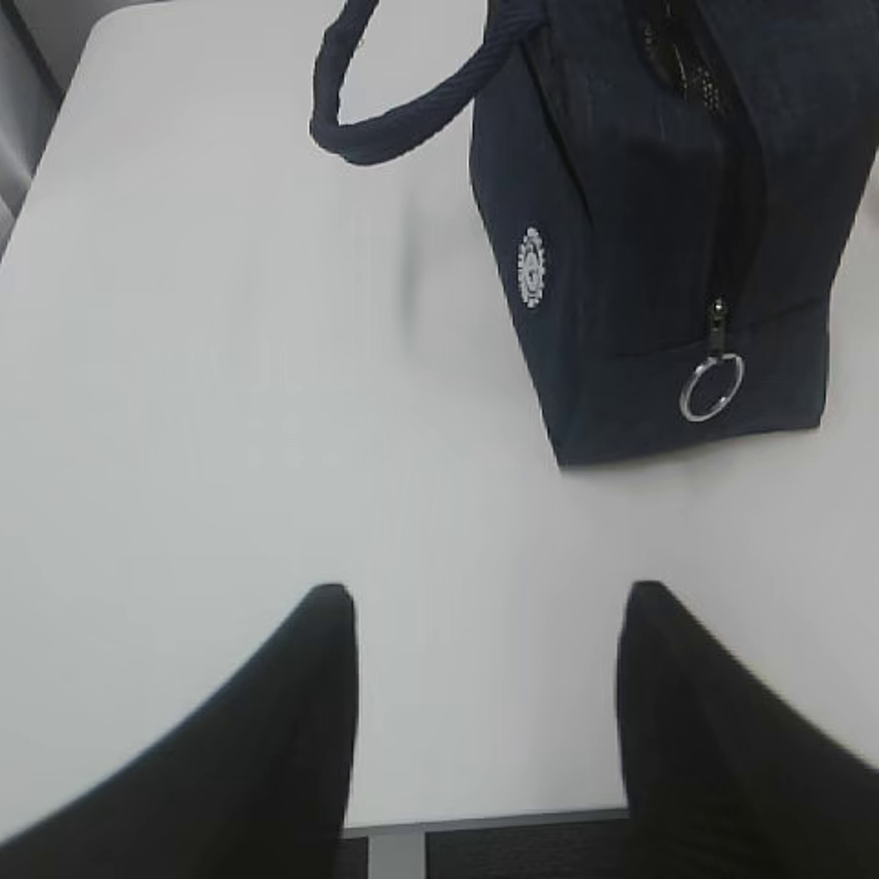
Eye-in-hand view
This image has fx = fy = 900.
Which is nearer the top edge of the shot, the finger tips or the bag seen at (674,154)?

the bag seen at (674,154)

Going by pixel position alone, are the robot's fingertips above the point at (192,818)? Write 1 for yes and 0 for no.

1

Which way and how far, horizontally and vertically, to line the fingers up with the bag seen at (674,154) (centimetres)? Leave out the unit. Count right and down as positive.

(+5.0, -5.4)

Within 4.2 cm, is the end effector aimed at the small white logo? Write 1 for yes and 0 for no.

1

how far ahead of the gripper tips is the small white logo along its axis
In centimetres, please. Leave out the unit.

21.5

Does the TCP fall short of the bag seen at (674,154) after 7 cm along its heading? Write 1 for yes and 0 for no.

1

